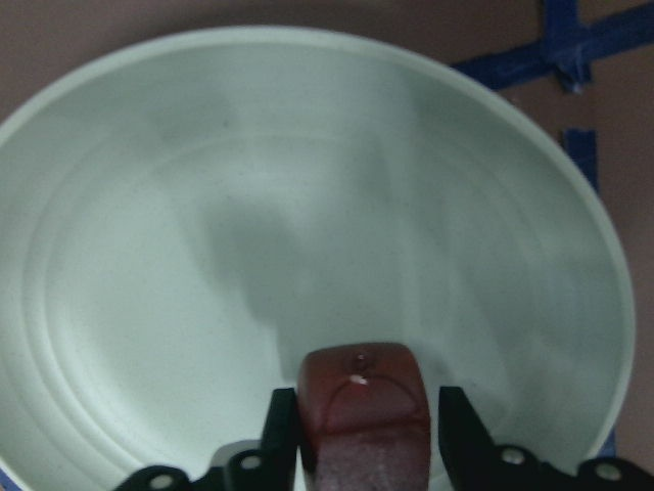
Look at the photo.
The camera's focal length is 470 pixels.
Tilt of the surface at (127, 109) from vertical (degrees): 41
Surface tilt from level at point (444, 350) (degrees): 2
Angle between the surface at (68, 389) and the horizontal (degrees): 20
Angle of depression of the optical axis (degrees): 64
